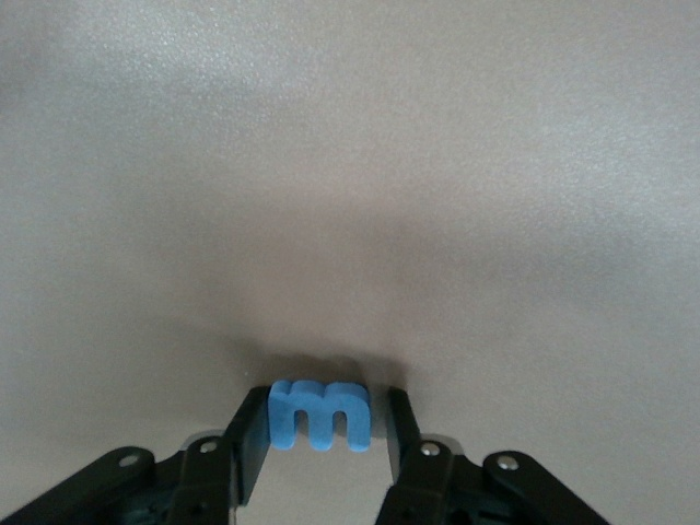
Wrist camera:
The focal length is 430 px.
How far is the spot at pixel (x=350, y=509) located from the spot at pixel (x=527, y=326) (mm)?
About 101 millimeters.
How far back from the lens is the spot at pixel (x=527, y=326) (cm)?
About 14.5 centimeters.
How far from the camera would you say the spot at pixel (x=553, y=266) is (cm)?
About 13.9 centimeters.
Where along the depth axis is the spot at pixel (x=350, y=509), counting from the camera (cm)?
About 16.9 centimeters.
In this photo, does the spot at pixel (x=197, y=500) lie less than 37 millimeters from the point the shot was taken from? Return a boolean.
False
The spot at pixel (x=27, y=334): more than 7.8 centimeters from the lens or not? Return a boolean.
True
